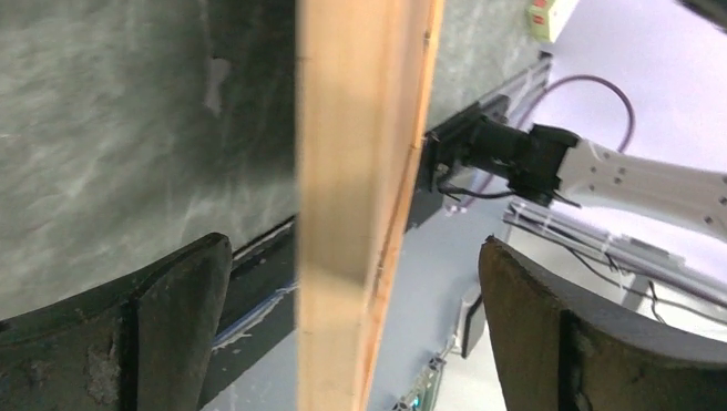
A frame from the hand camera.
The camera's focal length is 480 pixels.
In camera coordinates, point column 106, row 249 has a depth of 25.5 cm.
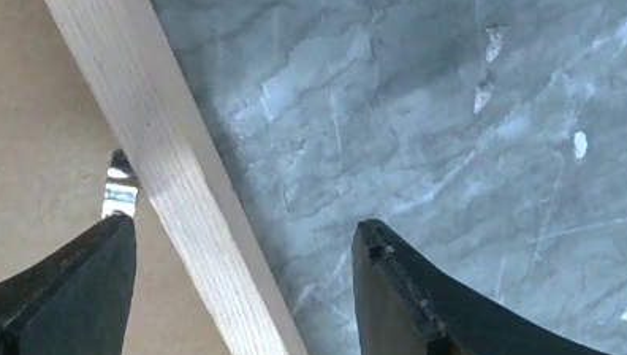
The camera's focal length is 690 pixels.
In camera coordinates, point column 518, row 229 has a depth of 19.8 cm.
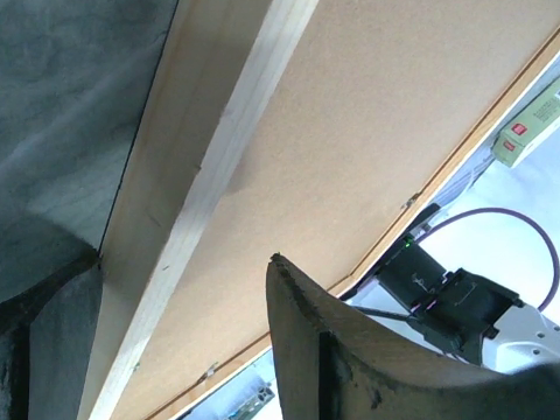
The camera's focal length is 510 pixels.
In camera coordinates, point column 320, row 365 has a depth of 8.4 cm.
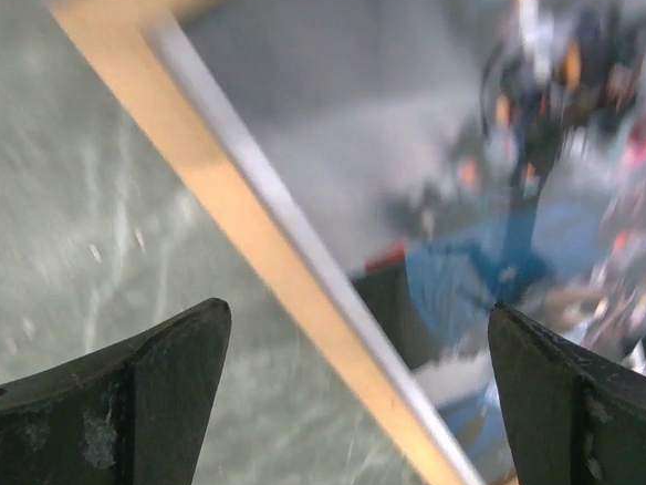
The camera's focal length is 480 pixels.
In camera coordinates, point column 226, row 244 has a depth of 24.3 cm.
